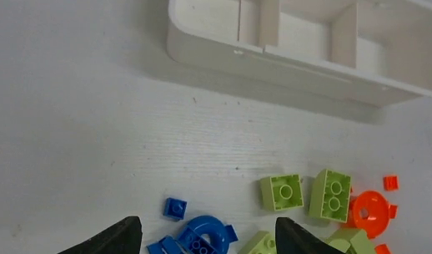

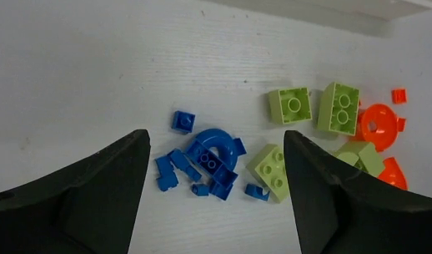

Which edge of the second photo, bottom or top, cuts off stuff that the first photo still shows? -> Top
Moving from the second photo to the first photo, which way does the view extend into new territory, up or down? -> Up
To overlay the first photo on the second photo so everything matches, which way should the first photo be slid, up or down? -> Up
